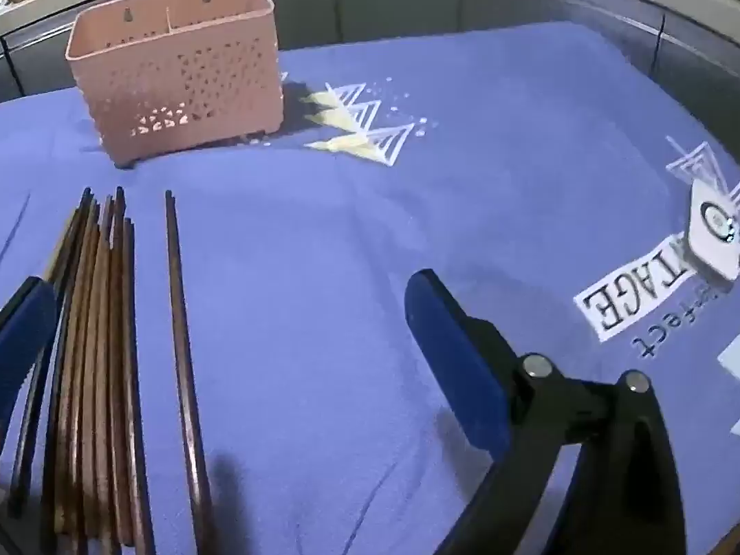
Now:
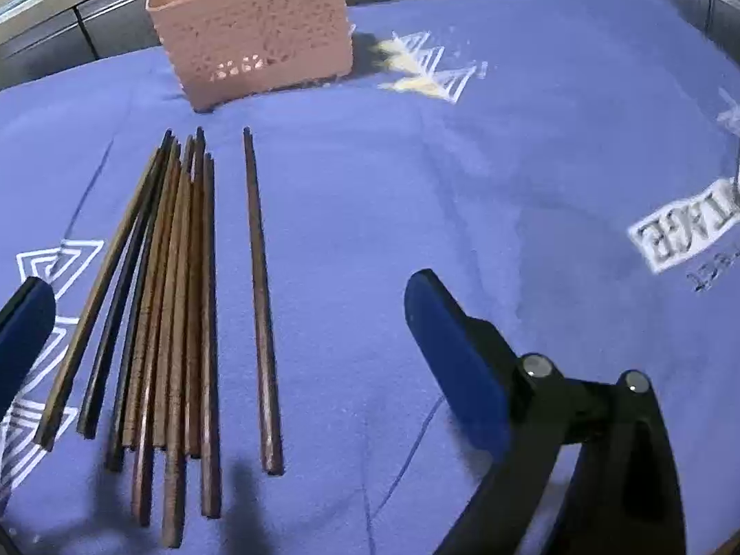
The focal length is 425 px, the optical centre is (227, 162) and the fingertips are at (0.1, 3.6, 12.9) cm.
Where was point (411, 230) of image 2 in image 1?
[342, 310]
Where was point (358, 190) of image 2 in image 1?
[286, 266]
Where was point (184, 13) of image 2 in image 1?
[106, 63]
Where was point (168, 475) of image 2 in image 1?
out of view
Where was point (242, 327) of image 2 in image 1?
[166, 414]
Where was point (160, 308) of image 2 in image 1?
[81, 390]
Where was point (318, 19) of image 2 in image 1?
[248, 72]
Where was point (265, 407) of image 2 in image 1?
[196, 496]
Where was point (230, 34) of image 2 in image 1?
[154, 86]
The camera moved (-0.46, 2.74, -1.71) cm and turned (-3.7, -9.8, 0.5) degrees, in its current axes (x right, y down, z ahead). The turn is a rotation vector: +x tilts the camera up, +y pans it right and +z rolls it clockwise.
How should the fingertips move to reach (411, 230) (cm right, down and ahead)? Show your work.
Same point in image 1: (342, 310)
Lens distortion: too large to triangulate
Depth ≈ 21.9 cm
Right of the camera ≈ 10.3 cm
Down from the camera ≈ 3.8 cm
Offset = (right, down, depth) - fingertips = (10.3, 3.8, 21.9) - (0.1, 3.6, 12.9) = (10.2, 0.2, 9.0) cm
Between the fingers? no
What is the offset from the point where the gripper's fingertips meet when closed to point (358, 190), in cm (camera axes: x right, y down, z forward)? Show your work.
Same point in image 1: (286, 266)
Lens distortion: small
Corrected for the turn = (286, 266) rotated by (3.7, 9.8, -0.5) degrees = (362, 240)
Shift in y = 240 - 190 = 50 px
Pixels from centre = 240 - 162 = 78 px
Depth = (focal length × move down - pixels from centre × move ahead) / shift = (425 × 2.74 - 78 × (-1.71)) / 50 = (1164.5 - (-133.38)) / 50 = 1297.88 / 50 = 26.0 cm
Right of the camera ≈ 8.4 cm
Down from the camera ≈ 1.8 cm
Offset = (right, down, depth) - fingertips = (8.4, 1.8, 26.0) - (0.1, 3.6, 12.9) = (8.3, -1.8, 13.1) cm
Between the fingers? no
